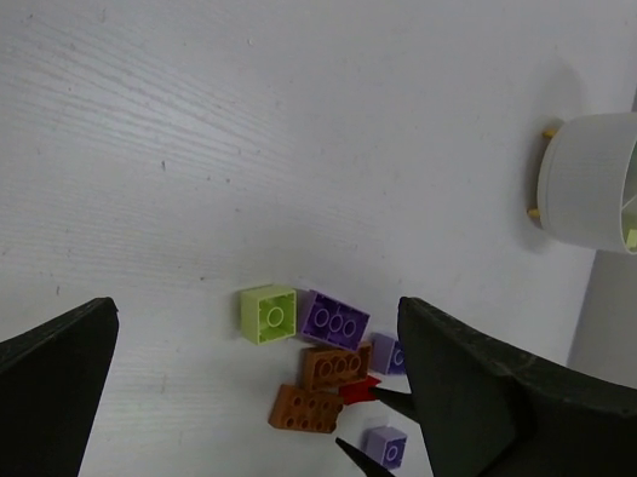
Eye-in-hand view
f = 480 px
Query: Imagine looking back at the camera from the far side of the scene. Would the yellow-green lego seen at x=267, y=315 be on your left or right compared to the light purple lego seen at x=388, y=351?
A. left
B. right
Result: B. right
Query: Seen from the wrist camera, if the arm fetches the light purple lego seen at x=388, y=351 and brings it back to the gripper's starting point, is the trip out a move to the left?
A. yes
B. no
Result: B. no
